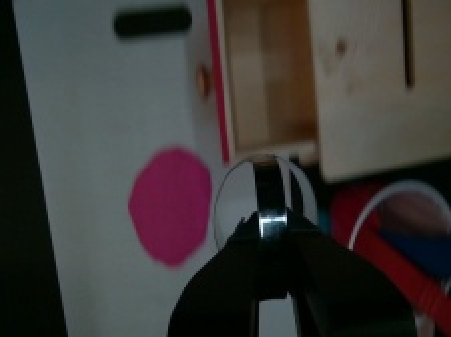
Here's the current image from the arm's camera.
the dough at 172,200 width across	8.7 cm.
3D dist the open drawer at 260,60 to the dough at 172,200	14.9 cm.
